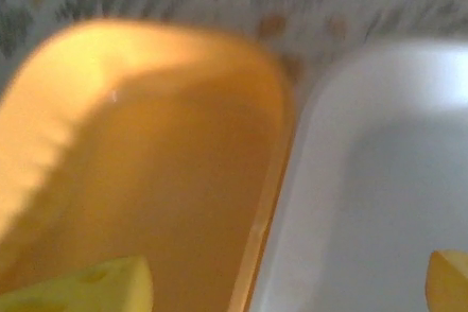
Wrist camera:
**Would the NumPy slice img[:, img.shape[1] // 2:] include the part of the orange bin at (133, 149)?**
no

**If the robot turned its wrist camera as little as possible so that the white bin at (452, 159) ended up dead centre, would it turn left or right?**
right

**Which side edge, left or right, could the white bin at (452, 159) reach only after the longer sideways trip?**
left

